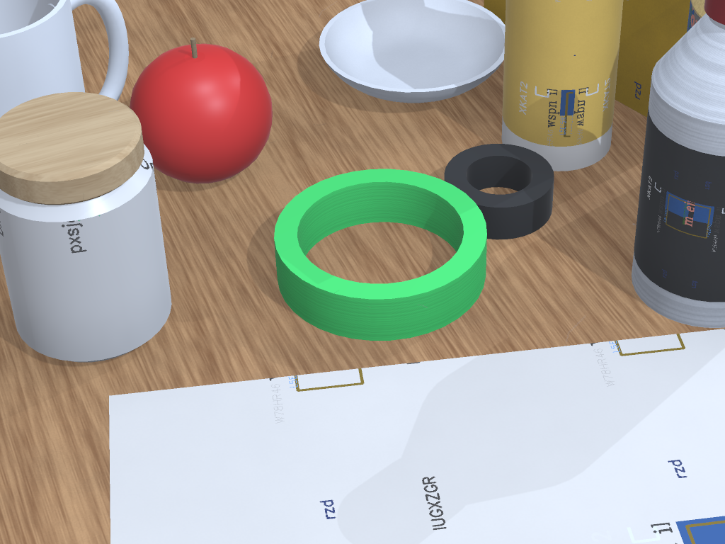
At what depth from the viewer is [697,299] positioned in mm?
699

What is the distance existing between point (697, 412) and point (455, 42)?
0.997 ft

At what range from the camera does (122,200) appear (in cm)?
65.3

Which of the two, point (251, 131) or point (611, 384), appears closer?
point (611, 384)

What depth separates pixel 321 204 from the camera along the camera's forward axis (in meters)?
0.753

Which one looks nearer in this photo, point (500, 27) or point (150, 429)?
point (150, 429)

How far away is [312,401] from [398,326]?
0.054 m

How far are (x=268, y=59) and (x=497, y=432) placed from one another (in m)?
0.316

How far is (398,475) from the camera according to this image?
2.111ft

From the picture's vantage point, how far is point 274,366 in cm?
69.6

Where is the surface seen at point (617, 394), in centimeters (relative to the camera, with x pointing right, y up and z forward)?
(10.8, -5.2, 67.6)

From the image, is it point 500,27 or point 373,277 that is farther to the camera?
point 500,27

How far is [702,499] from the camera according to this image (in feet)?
2.063

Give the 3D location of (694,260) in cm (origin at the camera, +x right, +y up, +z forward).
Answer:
(14.2, 0.5, 68.7)

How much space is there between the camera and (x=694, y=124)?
64.7cm

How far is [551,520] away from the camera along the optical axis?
2.042 ft

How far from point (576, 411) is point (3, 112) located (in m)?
0.288

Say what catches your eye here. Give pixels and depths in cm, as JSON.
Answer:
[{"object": "bowl", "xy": [413, 48], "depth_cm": 89.0}, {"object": "jar", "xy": [81, 227], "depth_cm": 64.8}]
